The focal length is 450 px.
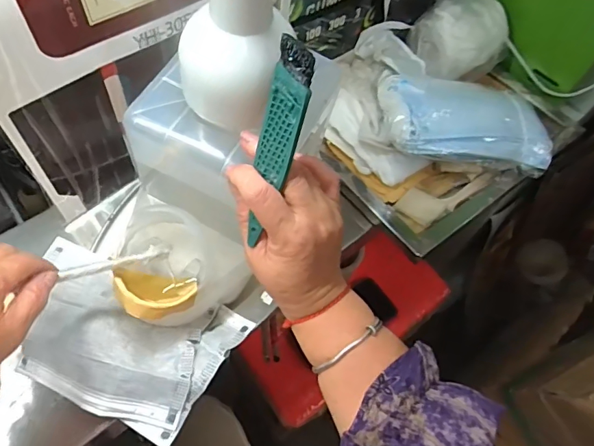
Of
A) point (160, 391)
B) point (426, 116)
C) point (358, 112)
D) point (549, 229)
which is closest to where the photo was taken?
point (160, 391)

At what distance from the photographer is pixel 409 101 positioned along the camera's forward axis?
1.675 feet

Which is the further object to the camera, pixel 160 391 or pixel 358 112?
pixel 358 112

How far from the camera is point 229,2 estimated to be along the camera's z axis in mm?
280

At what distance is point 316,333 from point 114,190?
31.1cm

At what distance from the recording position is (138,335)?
420 mm

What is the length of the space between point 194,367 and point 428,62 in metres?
0.481

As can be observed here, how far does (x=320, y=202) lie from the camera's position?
32.0cm

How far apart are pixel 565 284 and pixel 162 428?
0.998 m

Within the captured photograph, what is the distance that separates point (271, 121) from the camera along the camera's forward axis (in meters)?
0.300

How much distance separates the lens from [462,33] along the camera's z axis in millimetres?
583

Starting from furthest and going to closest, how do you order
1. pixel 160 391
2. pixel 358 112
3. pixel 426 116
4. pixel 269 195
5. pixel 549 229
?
1. pixel 549 229
2. pixel 358 112
3. pixel 426 116
4. pixel 160 391
5. pixel 269 195

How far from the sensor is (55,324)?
0.403 m

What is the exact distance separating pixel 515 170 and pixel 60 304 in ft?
1.684

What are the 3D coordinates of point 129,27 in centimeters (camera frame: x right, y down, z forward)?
(-14.9, -17.3, 39.5)

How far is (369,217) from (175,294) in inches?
10.02

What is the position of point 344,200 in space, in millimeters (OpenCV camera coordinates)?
(57, -28, 548)

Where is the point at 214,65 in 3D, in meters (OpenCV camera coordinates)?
(-0.063, -0.119, 0.340)

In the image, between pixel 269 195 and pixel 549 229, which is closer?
pixel 269 195

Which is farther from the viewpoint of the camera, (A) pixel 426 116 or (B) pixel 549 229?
(B) pixel 549 229

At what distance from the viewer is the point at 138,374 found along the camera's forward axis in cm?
38.1

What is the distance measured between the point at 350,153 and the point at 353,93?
80mm

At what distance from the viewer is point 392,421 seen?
30.0cm
